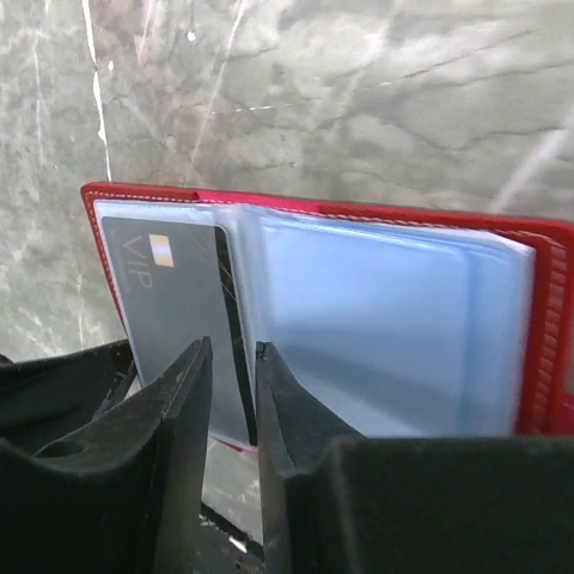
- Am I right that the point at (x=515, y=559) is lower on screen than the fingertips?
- Yes
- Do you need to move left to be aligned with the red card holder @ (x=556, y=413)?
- No
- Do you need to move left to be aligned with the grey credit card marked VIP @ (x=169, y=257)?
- Yes
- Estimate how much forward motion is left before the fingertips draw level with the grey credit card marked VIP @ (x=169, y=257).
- Approx. 0.034 meters
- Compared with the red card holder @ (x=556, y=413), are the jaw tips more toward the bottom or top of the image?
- Top
